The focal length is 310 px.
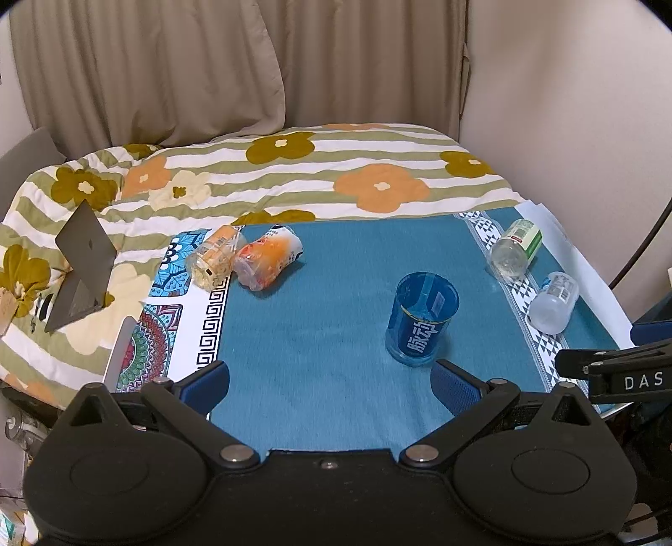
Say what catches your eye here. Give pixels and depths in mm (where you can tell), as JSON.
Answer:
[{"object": "teal cloth", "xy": [328, 303], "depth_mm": 403}, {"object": "clear blue cup", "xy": [422, 318]}, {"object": "grey stand", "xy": [82, 269], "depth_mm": 571}, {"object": "flowered quilt", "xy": [336, 167], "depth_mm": 1000}]

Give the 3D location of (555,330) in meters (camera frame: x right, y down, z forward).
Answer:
(0.297, 0.050, 0.334)

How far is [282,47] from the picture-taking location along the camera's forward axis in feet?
3.483

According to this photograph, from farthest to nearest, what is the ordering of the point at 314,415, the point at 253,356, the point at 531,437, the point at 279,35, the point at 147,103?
the point at 147,103 > the point at 279,35 > the point at 253,356 > the point at 314,415 > the point at 531,437

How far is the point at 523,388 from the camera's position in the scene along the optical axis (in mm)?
307

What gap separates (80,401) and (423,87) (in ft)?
5.569

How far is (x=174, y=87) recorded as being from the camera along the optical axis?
42.04 inches

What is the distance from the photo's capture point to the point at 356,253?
0.465 meters

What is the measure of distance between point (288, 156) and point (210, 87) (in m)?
0.578

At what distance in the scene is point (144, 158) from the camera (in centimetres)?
122.8

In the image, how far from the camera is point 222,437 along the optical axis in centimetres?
6.6

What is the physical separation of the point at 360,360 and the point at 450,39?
1.547 metres

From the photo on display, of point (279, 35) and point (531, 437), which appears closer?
point (531, 437)

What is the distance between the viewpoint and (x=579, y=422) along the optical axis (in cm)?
6.6

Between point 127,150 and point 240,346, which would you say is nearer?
point 240,346

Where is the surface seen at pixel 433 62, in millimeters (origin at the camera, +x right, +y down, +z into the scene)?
(508, -1121, 1166)

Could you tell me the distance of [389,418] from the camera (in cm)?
30.0

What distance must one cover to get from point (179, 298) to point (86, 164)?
1201 millimetres
